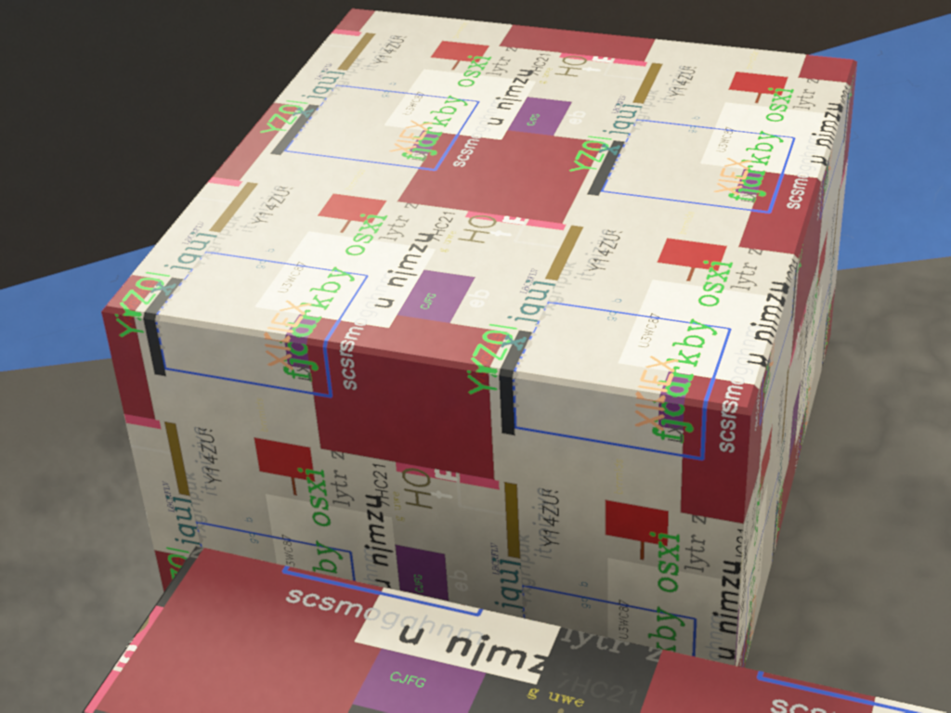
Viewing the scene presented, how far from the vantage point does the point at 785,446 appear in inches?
12.52

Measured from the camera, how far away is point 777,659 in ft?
1.014

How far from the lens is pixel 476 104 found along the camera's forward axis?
1.098 ft

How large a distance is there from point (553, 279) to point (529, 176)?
34 mm

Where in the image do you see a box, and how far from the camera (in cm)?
(501,325), 27.6 cm

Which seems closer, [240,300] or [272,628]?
[272,628]

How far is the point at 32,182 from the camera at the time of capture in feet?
1.971

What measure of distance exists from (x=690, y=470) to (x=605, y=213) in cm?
5.6

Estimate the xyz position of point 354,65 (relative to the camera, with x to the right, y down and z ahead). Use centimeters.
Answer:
(-2.5, -6.0, 35.0)

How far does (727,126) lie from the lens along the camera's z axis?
0.323 metres

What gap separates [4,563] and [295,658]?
0.353ft

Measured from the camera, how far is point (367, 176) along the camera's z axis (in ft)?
1.033

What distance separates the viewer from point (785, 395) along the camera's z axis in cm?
30.3

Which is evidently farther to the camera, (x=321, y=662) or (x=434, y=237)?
(x=434, y=237)

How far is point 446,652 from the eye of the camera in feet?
0.835

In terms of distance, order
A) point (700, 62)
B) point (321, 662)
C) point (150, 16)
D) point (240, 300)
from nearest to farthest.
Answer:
point (321, 662) < point (240, 300) < point (700, 62) < point (150, 16)

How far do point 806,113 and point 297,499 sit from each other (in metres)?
0.122

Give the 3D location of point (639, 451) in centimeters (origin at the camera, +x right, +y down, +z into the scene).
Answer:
(2.6, 1.5, 26.7)
